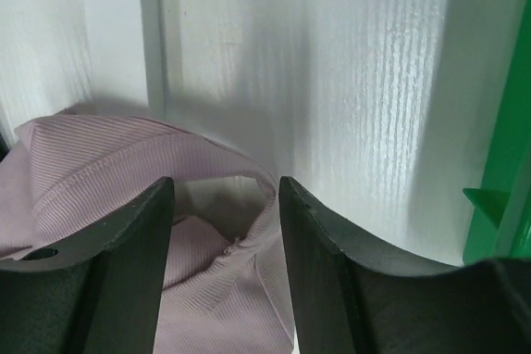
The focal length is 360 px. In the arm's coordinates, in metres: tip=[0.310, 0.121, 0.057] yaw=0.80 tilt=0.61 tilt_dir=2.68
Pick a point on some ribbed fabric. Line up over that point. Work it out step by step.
Ribbed fabric: at (73, 168)
Where the gripper would land: (233, 170)
Offset right in the picture: about -0.070 m
Offset up in the picture: about 0.000 m
Picture right, in the arm's axes = (cos(yaw), sin(yaw)) = (cos(0.80), sin(0.80)) = (0.697, 0.717)
Picture up, in the arm's axes = (-sin(yaw), cos(yaw)) = (-0.717, 0.697)
Move = offset right * picture right + offset up * picture up = -0.070 * (0.697, 0.717) + 0.000 * (-0.717, 0.697) = (-0.049, -0.050) m
Goal = tip + move = (0.310, 0.121) + (-0.049, -0.050) = (0.261, 0.071) m
Distance to move = sqrt((-0.049)^2 + (-0.050)^2) = 0.070 m
Lined up before the move (within 0.02 m)? 0.070 >= 0.02, so no
